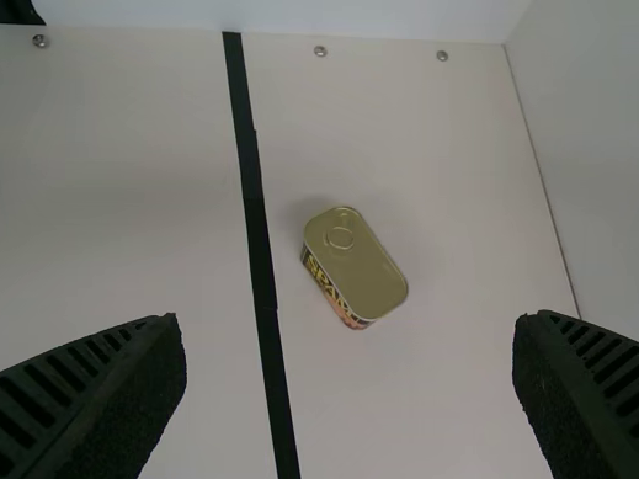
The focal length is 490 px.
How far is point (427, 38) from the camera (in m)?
0.549
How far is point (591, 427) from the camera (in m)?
0.076
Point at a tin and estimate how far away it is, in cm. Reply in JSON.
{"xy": [357, 265], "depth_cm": 40.1}
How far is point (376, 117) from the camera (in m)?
0.504
